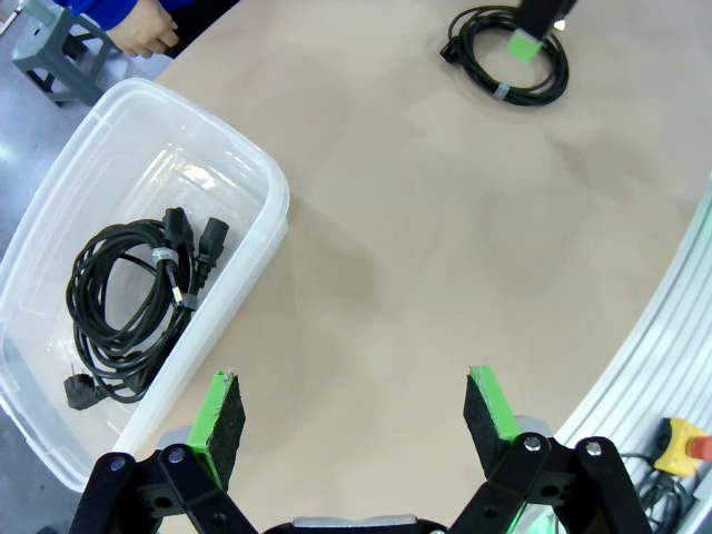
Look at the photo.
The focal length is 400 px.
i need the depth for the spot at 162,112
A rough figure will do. Around 12 inches.
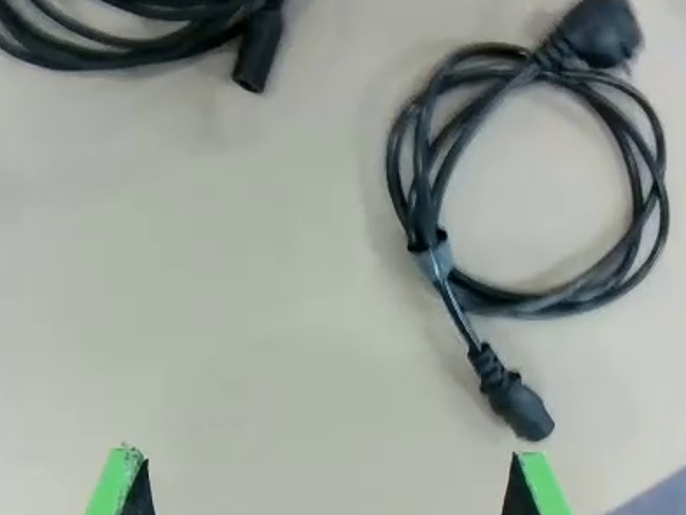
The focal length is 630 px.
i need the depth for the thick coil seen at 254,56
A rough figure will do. Around 9 inches.
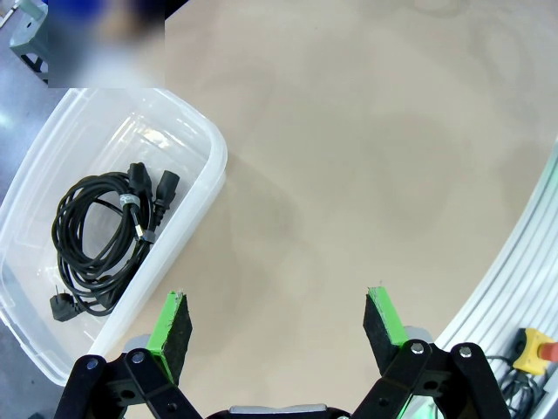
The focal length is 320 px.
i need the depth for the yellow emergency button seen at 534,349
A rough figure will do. Around 16 inches.
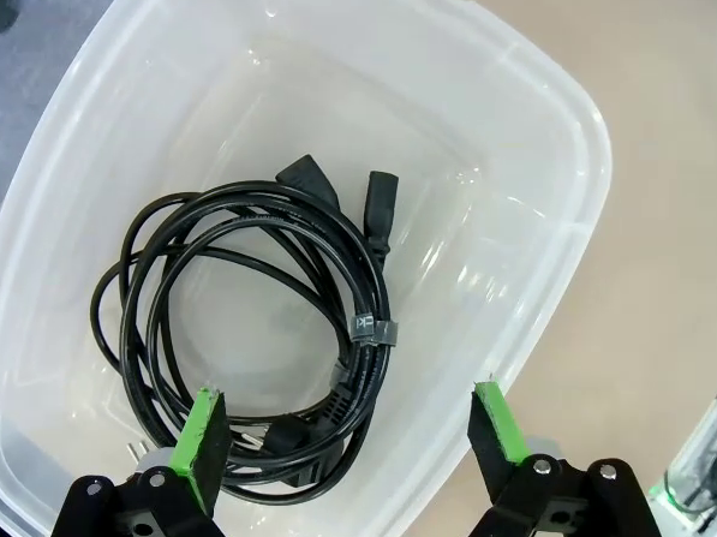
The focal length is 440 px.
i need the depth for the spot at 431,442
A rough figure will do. Around 7 inches.
